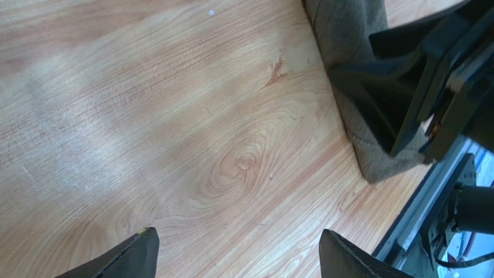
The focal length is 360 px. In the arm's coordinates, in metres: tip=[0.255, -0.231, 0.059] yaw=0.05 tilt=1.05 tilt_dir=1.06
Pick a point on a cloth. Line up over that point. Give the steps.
Cloth: at (344, 11)
Spot straight below the gripper: (168, 225)
Offset right in the image: about 0.121 m
Offset up in the image: about 0.139 m
Image right, in the arm's axes = (cos(yaw), sin(yaw)) = (cos(0.05), sin(0.05)) = (0.999, 0.050)
Image up, in the arm's axes = (-sin(yaw), cos(yaw)) = (-0.050, 0.999)
Move = offset right * image right + offset up * image up = 0.121 * (0.999, 0.050) + 0.139 * (-0.050, 0.999) = (0.114, 0.145) m
Goal = tip + move = (0.255, -0.231) + (0.114, 0.145) = (0.369, -0.086) m
Distance to move = sqrt(0.114^2 + 0.145^2) = 0.184 m
Lined up already (within 0.02 m)? 0.184 >= 0.02, so no
